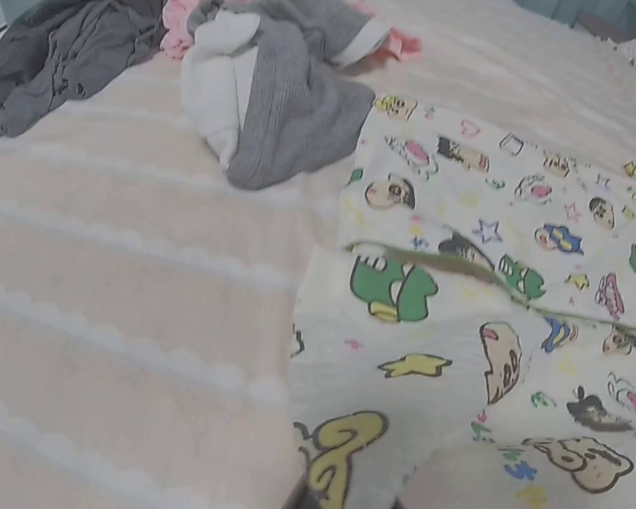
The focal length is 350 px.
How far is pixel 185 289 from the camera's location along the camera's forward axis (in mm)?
238

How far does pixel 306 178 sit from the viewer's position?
12.23 inches

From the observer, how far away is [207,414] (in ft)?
0.620

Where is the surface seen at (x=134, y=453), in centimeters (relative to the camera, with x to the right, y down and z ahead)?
(-10.7, 11.1, 17.1)

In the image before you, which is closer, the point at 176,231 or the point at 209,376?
the point at 209,376

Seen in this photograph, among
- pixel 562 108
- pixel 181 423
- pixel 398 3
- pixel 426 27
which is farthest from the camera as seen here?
pixel 398 3

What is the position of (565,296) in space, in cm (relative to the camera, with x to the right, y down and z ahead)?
(20.5, 3.2, 24.9)

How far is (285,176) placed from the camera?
30.3 cm

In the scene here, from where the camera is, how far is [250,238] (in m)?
0.268

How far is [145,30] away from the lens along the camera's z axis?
42.7 cm

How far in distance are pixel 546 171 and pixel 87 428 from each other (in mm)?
472

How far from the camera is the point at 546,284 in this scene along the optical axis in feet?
0.844

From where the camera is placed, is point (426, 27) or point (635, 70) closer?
point (426, 27)

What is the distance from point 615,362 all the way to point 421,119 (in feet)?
0.977

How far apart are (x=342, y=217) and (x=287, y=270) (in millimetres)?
60

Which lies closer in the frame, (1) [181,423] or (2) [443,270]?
(1) [181,423]

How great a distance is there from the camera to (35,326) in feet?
0.683

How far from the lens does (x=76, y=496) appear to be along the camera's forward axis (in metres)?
0.152

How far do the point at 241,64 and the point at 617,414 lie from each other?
43.4 cm

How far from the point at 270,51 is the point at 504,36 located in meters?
0.635

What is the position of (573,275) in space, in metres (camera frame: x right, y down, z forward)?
(0.225, 0.015, 0.264)

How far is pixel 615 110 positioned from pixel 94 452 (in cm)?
88.8

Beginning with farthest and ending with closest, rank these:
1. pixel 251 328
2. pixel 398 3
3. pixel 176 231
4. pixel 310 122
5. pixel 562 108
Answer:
pixel 398 3 > pixel 562 108 > pixel 310 122 > pixel 176 231 > pixel 251 328
